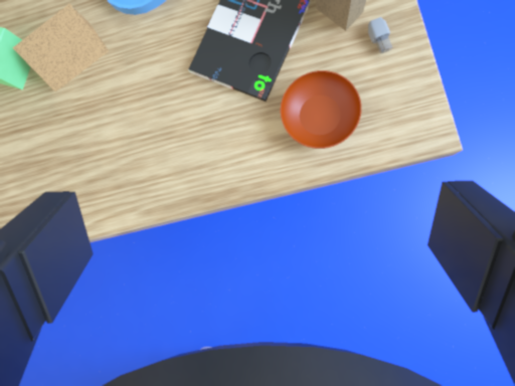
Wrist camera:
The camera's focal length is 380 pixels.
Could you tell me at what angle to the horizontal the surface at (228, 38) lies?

0 degrees.

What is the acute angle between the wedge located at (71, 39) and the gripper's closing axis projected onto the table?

34 degrees.

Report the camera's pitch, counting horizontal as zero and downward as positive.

80 degrees.

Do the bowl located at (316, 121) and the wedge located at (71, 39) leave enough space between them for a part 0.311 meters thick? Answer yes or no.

No.

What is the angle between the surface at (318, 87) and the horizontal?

33 degrees.

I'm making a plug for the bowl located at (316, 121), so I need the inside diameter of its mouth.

0.078 meters.

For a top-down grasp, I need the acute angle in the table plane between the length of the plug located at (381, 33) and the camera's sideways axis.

72 degrees.

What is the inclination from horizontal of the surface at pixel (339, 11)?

90 degrees.

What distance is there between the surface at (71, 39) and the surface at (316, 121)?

0.288 meters.

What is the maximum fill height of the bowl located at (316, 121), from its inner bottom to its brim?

0.020 meters.

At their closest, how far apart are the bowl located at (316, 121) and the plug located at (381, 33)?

0.049 meters.

